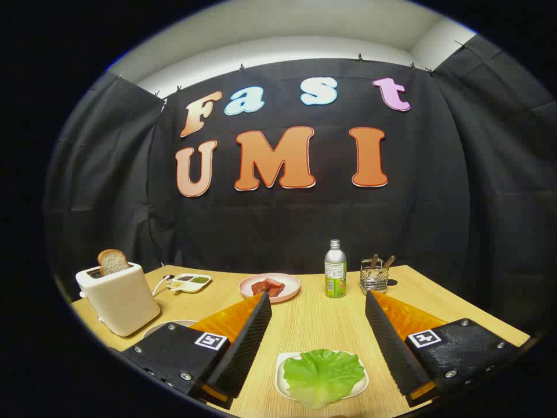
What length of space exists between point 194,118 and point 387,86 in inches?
44.23

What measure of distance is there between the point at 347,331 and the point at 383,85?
1.170 metres

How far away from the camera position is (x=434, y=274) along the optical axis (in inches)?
22.94

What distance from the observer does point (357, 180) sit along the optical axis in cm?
72.8

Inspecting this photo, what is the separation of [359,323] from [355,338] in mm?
63

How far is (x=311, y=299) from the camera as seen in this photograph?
503 millimetres

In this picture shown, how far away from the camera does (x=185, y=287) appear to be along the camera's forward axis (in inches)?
22.07

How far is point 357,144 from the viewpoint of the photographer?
720 millimetres

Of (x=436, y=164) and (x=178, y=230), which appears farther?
(x=178, y=230)

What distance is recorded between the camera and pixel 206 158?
3.070ft

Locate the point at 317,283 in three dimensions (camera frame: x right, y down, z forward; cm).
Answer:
(12.8, 30.5, 61.9)

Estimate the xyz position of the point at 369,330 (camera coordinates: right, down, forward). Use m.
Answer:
(0.181, 0.305, 0.295)

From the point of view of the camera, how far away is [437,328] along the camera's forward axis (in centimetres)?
4.7

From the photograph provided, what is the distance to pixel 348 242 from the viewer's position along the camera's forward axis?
2.447ft

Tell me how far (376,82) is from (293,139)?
58.5cm

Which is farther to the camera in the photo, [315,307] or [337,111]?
[337,111]
